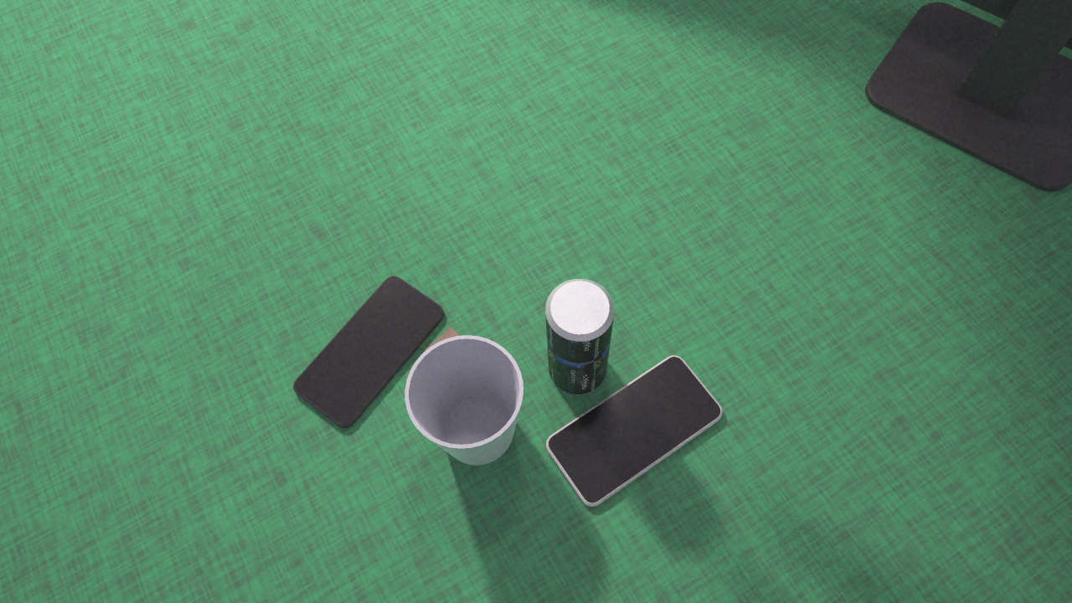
From the viewpoint of this photo, the phone at x=368, y=352 is 740 mm away.
From the viewpoint of this photo, the cup at x=466, y=397 is 718 mm away.
From the viewpoint of this photo, the can at x=579, y=335 is 605 mm away.
